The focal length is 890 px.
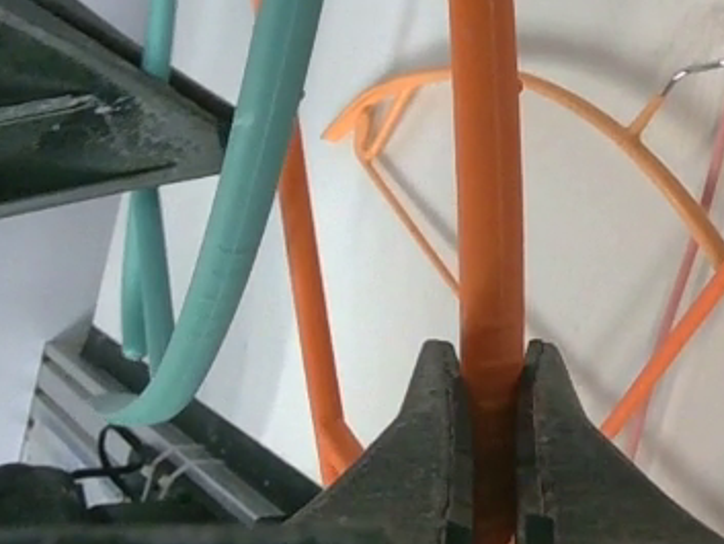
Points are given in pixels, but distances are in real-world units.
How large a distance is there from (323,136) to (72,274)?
0.381 meters

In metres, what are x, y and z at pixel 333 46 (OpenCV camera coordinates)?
(-0.016, -0.141, 0.559)

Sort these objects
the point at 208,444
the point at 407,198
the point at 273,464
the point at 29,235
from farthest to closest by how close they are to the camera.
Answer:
the point at 29,235 > the point at 208,444 > the point at 273,464 > the point at 407,198

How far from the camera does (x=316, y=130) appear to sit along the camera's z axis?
56.0 centimetres

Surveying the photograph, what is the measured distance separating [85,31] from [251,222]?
0.090m

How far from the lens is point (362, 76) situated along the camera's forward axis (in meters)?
0.532

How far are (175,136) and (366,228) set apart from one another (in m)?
0.292

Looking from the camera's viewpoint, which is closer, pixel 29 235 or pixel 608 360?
pixel 608 360

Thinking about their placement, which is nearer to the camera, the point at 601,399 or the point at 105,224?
the point at 601,399

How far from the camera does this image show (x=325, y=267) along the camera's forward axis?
53.6 cm

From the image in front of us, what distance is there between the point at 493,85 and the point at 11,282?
2.525 ft

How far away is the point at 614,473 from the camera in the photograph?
0.087 meters

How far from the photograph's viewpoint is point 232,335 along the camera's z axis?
0.608 m

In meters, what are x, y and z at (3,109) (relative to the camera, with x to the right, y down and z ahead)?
(-0.084, -0.039, 0.226)

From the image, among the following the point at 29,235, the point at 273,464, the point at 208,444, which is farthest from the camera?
the point at 29,235

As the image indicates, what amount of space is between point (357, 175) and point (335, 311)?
0.080 meters

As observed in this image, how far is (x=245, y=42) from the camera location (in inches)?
25.37

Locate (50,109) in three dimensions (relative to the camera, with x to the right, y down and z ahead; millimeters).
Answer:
(-73, -39, 225)

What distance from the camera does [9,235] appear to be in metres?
0.803

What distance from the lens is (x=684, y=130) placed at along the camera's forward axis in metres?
0.352

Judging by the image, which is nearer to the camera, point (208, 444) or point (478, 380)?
point (478, 380)

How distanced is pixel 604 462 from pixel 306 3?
0.086 m

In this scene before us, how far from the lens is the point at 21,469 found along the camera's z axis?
0.527m
